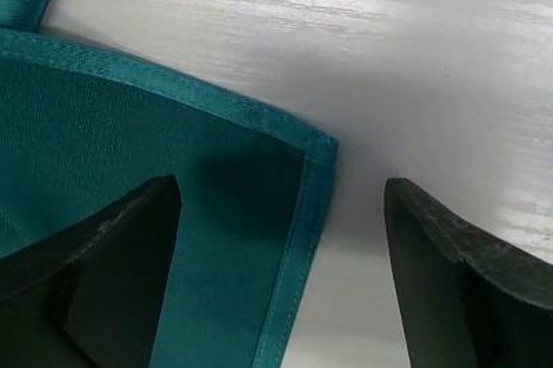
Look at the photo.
the cloth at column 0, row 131 less than 200 millimetres from the end effector fingertips yes
